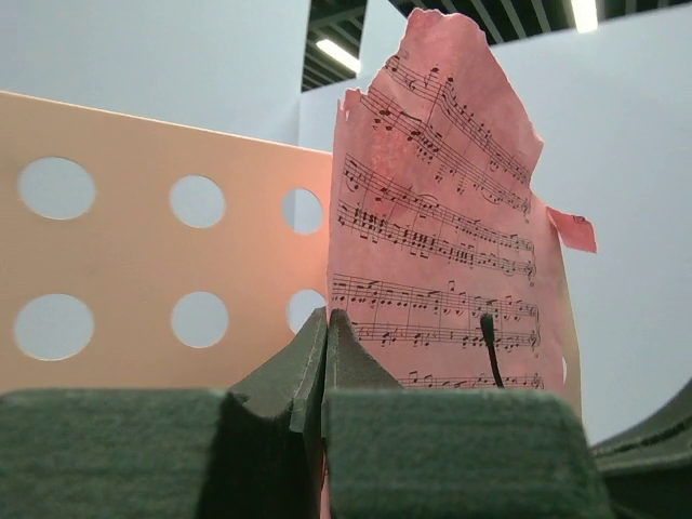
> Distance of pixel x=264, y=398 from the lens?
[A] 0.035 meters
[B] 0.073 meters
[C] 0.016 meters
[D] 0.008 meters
B
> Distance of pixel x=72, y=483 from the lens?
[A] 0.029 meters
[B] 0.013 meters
A
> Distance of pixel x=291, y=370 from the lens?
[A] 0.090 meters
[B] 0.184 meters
A
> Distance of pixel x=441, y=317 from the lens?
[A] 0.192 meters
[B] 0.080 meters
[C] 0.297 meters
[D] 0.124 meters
A
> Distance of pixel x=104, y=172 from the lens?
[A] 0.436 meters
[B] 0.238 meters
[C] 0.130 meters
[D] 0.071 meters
C
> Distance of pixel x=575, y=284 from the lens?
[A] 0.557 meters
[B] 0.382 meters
A
